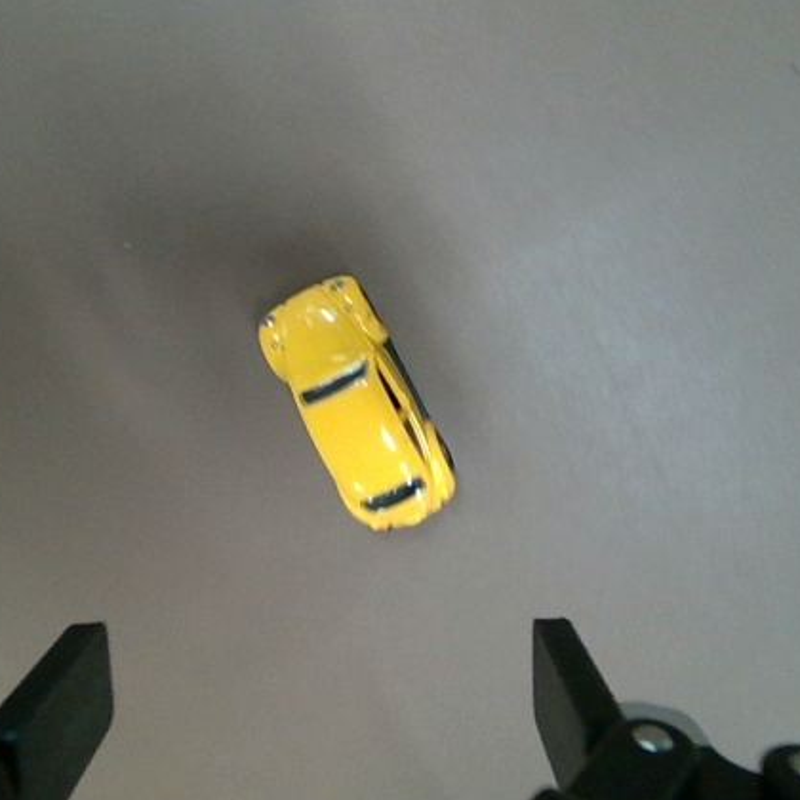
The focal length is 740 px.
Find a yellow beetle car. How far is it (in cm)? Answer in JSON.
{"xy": [326, 345], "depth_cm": 27.1}
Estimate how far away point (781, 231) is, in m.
0.28
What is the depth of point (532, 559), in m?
0.31
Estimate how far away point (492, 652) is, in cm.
32.2
